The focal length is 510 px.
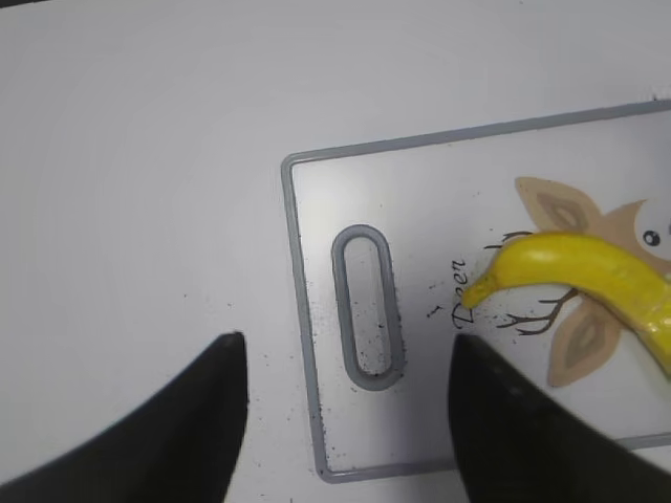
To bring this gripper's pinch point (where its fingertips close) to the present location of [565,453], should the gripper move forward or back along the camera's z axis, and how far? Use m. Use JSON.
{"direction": "back", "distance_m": 0.048}

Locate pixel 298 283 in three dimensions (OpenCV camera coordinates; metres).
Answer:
(-0.028, 0.033, 0.359)

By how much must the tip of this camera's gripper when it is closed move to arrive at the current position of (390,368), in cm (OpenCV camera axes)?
(3.4, 5.7, 23.1)

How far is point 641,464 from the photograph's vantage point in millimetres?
70

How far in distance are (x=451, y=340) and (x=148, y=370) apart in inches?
8.47

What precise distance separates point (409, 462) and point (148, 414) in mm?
302

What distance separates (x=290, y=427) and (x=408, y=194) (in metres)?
0.181

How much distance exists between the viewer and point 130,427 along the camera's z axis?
79 millimetres

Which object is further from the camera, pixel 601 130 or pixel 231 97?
pixel 231 97

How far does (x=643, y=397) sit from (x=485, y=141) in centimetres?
19.4

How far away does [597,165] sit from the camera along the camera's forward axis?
1.127 ft

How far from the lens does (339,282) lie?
35.8cm

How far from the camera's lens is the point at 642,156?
0.341m

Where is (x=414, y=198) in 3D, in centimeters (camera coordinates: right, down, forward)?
(5.3, -2.6, 35.5)

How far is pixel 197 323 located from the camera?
0.369m

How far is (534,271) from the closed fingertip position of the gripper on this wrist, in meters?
0.229

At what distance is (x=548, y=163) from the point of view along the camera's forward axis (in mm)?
347

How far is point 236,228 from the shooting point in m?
0.370

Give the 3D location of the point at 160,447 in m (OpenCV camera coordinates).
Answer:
(-0.025, 0.030, 0.073)

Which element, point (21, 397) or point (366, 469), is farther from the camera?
point (21, 397)

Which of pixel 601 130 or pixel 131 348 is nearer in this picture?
pixel 601 130

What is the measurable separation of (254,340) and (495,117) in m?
0.228

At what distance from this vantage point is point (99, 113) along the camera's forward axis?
15.15 inches

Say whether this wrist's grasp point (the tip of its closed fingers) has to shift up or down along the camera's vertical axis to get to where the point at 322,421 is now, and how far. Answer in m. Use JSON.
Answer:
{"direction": "down", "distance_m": 0.094}

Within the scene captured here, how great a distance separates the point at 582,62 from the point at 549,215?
105 millimetres
